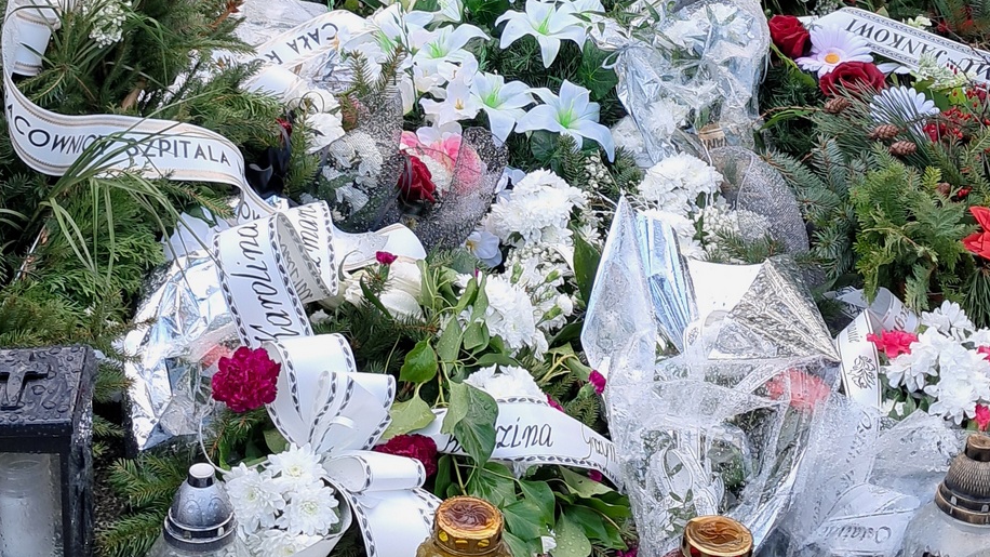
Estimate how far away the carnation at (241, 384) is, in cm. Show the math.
Edges: (211, 381), (277, 381)
True size ≈ 7.1 cm
Apparent size = 277 - 211 = 66 px
Focal length ≈ 1720 px
Distance from the camera = focal length × true size / apparent size = 1720 × 7.1 / 66 = 185.0 cm
